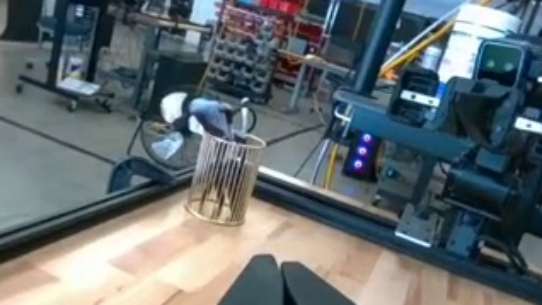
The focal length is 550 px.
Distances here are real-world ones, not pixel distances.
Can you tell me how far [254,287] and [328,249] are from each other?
1.497 feet

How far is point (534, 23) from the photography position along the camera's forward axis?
0.604 metres

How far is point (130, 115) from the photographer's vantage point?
137.71 inches

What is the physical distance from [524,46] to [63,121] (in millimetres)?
2947

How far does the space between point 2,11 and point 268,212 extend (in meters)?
4.232

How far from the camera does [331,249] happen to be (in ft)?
1.766

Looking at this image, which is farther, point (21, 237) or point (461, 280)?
point (461, 280)

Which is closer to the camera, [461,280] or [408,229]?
[461,280]

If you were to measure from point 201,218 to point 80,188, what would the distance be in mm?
2014

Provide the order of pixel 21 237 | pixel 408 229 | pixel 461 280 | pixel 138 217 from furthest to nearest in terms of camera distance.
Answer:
pixel 408 229, pixel 461 280, pixel 138 217, pixel 21 237

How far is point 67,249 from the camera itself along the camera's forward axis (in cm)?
41.2

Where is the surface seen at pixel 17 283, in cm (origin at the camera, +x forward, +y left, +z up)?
(35.5, 17.0, -8.8)

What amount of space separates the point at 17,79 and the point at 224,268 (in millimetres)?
3605

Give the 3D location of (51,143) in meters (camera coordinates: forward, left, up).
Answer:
(2.806, 1.141, 0.044)

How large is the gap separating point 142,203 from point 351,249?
0.211m

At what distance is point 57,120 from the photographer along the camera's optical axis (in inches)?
122.56

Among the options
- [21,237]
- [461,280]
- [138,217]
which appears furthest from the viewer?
[461,280]

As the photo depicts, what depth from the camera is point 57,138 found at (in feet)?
9.310

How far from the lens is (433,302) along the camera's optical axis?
1.602ft

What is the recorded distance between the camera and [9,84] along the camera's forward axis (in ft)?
11.526

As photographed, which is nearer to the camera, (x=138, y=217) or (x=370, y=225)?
(x=138, y=217)

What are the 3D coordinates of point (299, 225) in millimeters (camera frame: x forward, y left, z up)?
(573, -28, -76)

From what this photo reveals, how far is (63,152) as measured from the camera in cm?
272.1
